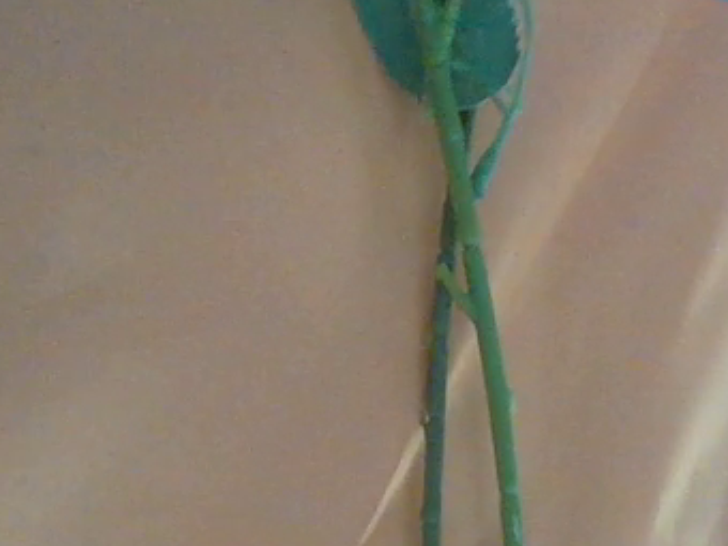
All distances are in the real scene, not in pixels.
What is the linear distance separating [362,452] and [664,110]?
0.14 m

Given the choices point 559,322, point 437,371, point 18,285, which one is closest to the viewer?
point 18,285

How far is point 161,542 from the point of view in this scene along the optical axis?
0.15 m

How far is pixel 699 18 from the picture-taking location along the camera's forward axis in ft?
0.84

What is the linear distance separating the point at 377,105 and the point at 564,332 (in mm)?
76

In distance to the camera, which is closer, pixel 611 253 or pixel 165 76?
pixel 165 76

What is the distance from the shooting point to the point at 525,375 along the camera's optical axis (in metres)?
0.20

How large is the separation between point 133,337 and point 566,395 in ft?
0.37

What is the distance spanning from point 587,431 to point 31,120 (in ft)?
0.49

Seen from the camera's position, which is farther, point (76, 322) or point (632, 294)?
point (632, 294)

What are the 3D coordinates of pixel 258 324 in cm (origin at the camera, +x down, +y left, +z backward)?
(1.0, 1.9, -16.2)

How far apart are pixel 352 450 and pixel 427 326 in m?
0.03

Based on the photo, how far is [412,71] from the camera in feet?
0.59

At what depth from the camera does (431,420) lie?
0.18 meters

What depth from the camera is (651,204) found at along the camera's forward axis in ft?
0.78

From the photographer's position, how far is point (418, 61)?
0.18 meters

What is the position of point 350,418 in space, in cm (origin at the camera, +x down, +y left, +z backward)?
(3.0, 0.3, -17.3)

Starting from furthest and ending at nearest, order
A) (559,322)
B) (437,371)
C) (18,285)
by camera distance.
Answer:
(559,322)
(437,371)
(18,285)

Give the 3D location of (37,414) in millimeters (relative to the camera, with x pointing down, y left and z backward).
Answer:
(23, 51, -139)

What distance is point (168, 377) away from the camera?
0.15 metres

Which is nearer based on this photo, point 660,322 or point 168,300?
point 168,300

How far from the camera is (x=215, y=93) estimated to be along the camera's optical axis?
16.1 centimetres

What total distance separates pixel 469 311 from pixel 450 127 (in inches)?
1.60
